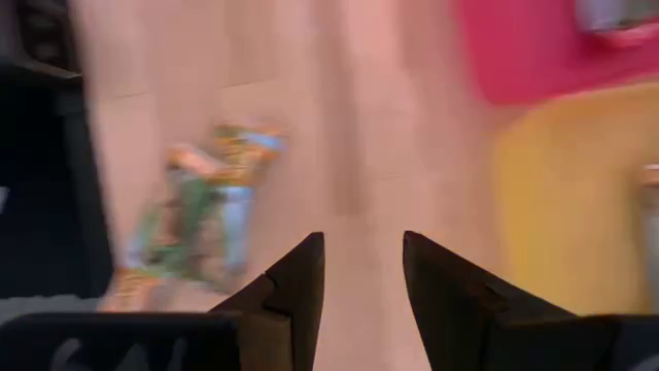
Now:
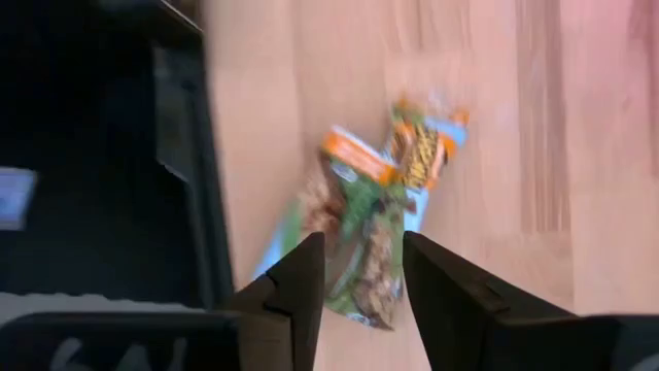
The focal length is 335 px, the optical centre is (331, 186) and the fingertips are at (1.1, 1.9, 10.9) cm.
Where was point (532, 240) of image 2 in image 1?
[341, 221]
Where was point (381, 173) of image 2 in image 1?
[213, 174]
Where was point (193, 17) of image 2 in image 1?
[68, 68]
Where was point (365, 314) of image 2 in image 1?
[205, 282]
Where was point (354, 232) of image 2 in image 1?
[196, 219]
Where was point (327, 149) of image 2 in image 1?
[177, 159]
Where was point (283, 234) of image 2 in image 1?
[146, 223]
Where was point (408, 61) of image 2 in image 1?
[234, 90]
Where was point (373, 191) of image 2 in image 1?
[207, 187]
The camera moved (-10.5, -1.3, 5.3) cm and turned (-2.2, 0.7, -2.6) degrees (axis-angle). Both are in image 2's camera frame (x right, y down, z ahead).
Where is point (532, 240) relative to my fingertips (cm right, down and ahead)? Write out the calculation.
In image 1: (341, 221)
Lens distortion: small
Corrected for the turn = (341, 221) rotated by (2.2, -0.7, 2.6) degrees = (336, 208)
Parallax in x = 336 - 532 = -196 px
Pixels from centre = 336 - 331 = 5 px
Depth = (focal length · move right - pixels from centre · move ahead) / parallax = (335 · (-10.5) - 5 · 5.3) / (-196) = (-3517.5 - 26.5) / (-196) = -3544 / (-196) = 18.1 cm
Right of the camera = (x - centre x) · depth / focal length = (532 - 331) · 18.1 / 335 = 10.9 cm
Down from the camera = (y - centre y) · depth / focal length = (240 - 186) · 18.1 / 335 = 2.9 cm
Offset = (right, down, depth) - fingertips = (10.9, 2.9, 18.1) - (1.1, 1.9, 10.9) = (9.8, 1.0, 7.2) cm
Between the fingers? no
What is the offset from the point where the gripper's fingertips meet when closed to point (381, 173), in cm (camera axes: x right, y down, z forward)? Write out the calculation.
In image 1: (213, 174)
Lens distortion: small
Corrected for the turn = (213, 174) rotated by (2.2, -0.7, 2.6) degrees = (209, 156)
Parallax in x = 209 - 381 = -172 px
Pixels from centre = 209 - 331 = -122 px
Depth = (focal length · move right - pixels from centre · move ahead) / parallax = (335 · (-10.5) - (-122) · 5.3) / (-172) = (-3517.5 - (-646.6)) / (-172) = -2870.9 / (-172) = 16.7 cm
Right of the camera = (x - centre x) · depth / focal length = (381 - 331) · 16.7 / 335 = 2.5 cm
Down from the camera = (y - centre y) · depth / focal length = (173 - 186) · 16.7 / 335 = -0.6 cm
Offset = (right, down, depth) - fingertips = (2.5, -0.6, 16.7) - (1.1, 1.9, 10.9) = (1.4, -2.5, 5.8) cm
Between the fingers? no
